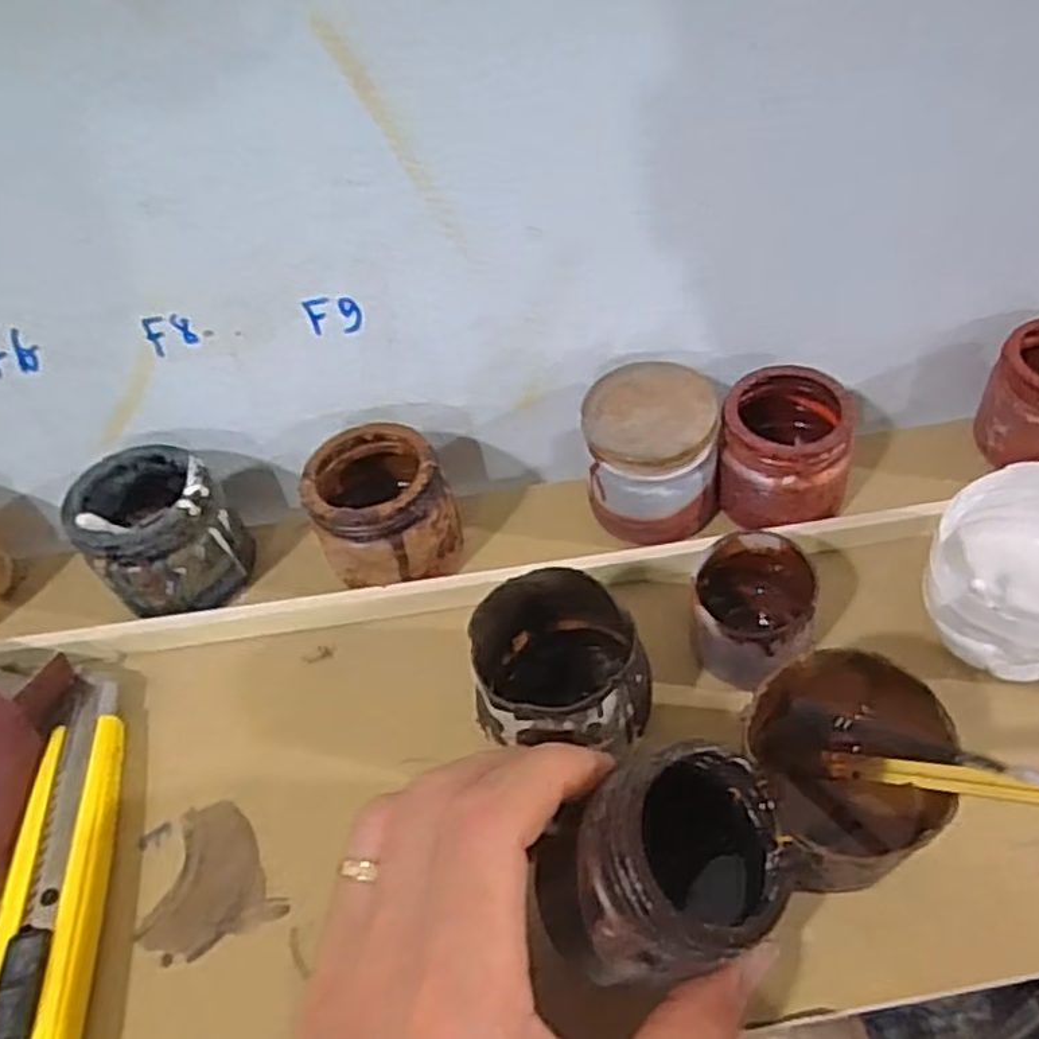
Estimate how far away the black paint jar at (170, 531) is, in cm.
35.3
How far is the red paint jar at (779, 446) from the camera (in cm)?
36.4
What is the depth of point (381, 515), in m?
0.328
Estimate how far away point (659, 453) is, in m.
0.336
